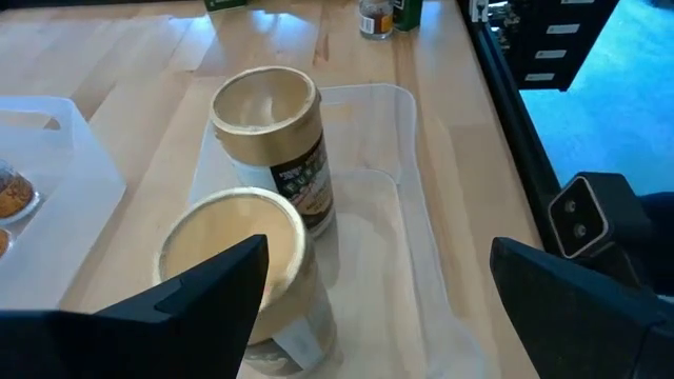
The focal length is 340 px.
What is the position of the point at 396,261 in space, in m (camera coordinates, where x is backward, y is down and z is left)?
(-0.247, 0.049, -0.041)

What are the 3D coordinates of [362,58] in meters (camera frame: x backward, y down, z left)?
(-0.406, -0.161, -0.027)

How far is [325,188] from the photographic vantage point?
0.229 meters

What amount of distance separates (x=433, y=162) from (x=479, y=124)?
0.070 metres

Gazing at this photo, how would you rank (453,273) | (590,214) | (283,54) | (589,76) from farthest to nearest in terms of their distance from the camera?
1. (589,76)
2. (283,54)
3. (453,273)
4. (590,214)

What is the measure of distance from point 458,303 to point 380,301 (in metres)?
0.052

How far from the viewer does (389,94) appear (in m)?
0.362

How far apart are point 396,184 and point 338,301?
0.110 metres

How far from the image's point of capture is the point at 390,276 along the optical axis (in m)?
0.241

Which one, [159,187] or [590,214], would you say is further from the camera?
[159,187]

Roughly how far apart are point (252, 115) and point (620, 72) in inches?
77.15

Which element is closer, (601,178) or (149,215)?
(601,178)

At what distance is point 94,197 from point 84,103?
183 millimetres

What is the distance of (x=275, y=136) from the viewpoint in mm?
170

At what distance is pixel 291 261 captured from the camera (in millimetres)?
122

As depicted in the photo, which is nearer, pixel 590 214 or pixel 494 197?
pixel 590 214

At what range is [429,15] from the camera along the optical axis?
460 millimetres

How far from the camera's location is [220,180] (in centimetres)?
30.3

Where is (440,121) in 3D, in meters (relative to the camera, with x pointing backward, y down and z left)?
(-0.332, -0.070, -0.098)

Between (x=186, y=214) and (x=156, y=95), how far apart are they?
313 millimetres

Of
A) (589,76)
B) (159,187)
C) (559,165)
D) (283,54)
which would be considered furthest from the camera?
(589,76)

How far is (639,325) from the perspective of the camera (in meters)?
0.058

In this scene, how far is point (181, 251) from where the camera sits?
0.422ft
